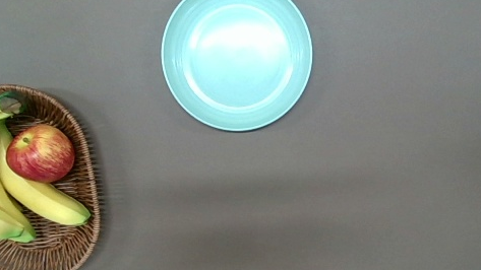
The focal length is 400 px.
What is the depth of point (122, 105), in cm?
55.0
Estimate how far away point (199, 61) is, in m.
0.532
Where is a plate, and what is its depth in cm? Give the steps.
Pixel: (236, 49)
Opposite edges: (162, 54), (311, 54)
Apparent span = 311 - 162 = 149 px
True span: about 19.7 cm
Depth = focal length * true span / apparent span = 400 * 19.7 / 149 = 52.9 cm
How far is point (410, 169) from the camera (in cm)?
56.3
